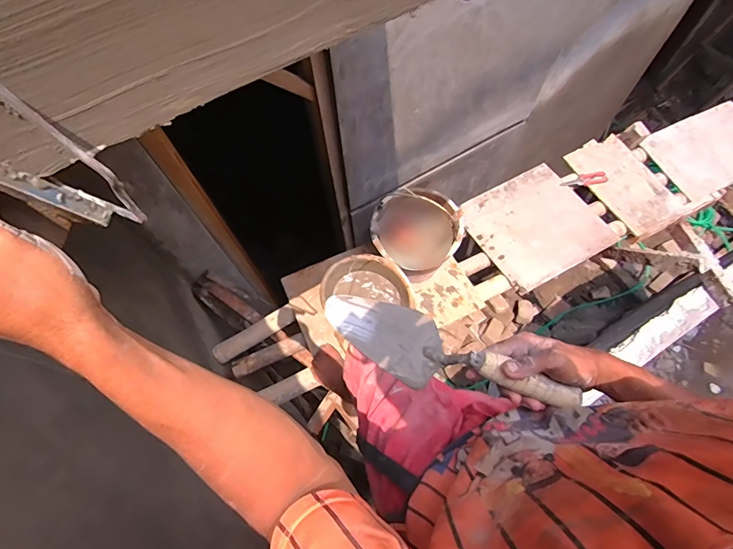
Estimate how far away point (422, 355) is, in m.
0.445
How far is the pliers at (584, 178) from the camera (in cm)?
150.7
